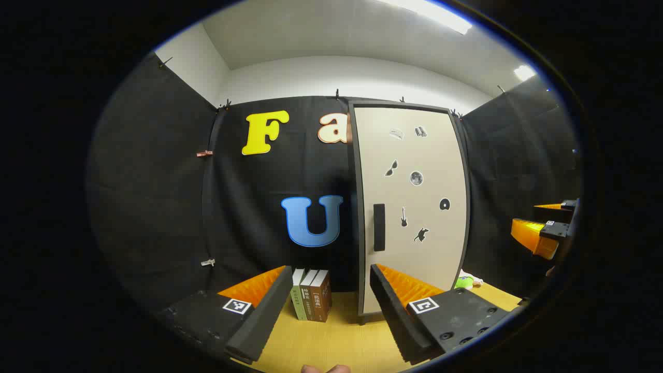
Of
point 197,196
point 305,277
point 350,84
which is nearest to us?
point 305,277

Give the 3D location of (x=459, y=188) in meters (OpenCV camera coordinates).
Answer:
(0.396, -0.002, 0.398)

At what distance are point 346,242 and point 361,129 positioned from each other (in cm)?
66.5

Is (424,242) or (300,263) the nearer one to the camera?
(424,242)

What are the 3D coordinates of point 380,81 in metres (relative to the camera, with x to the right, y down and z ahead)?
(0.379, -0.916, 0.955)

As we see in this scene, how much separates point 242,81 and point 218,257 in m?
1.42

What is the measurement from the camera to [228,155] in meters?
0.79

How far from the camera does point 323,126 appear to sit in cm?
89.4

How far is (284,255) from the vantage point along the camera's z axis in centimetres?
82.9

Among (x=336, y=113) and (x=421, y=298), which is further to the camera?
(x=336, y=113)

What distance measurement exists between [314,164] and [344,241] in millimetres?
498

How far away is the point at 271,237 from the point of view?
825 mm

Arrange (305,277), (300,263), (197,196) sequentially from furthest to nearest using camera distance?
(300,263), (197,196), (305,277)

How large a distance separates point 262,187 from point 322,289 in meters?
0.64

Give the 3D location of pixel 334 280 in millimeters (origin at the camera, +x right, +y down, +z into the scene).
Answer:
(22, 604, 833)

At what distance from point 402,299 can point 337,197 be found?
79.7 cm

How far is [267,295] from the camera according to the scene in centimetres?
8.7

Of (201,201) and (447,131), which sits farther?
(201,201)

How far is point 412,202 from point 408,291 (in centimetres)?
37.3

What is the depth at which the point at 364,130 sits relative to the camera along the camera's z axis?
17.71 inches

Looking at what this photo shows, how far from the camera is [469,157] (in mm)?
838

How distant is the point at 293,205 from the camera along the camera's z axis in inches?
33.62

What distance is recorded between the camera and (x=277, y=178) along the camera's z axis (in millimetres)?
852
